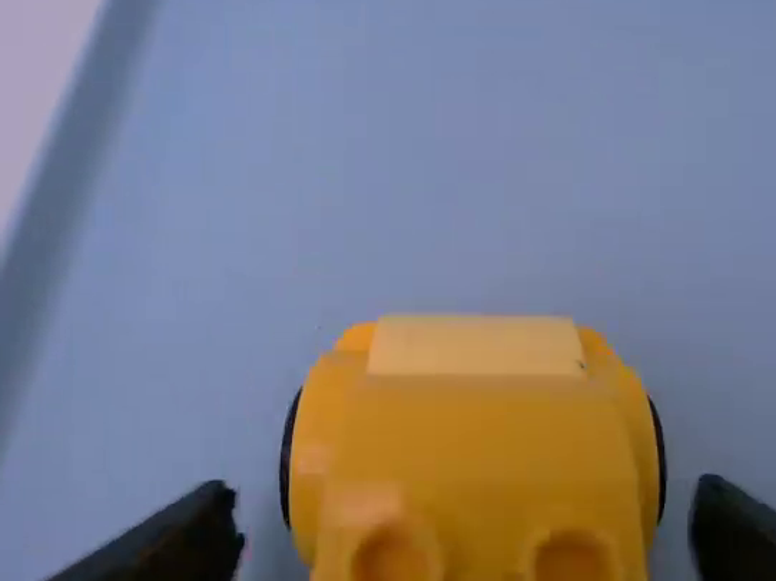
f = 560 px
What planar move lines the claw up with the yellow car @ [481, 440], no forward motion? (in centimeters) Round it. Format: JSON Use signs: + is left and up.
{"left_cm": 0, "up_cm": 2}
